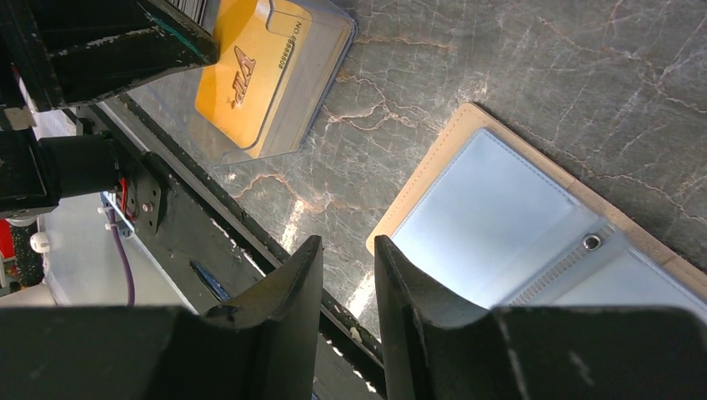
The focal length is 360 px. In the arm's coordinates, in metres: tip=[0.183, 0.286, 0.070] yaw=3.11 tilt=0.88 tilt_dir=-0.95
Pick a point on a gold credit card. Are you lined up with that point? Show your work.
Gold credit card: at (258, 32)
Spot straight below the gripper: (408, 215)
Error right in the picture: about -0.073 m
Error up in the picture: about 0.095 m
Picture right, in the arm's axes = (cos(yaw), sin(yaw)) = (cos(3.11), sin(3.11)) = (-1.000, 0.032)
Picture up, in the arm's axes = (-sin(yaw), cos(yaw)) = (-0.032, -1.000)
Move = error right * picture right + error up * picture up = -0.073 * (-1.000, 0.032) + 0.095 * (-0.032, -1.000) = (0.070, -0.097) m
Target = tip + move = (0.183, 0.286) + (0.070, -0.097) = (0.253, 0.189) m
Distance to move = sqrt(0.070^2 + (-0.097)^2) = 0.120 m
Lined up (within 0.02 m)? 0.120 >= 0.02, so no
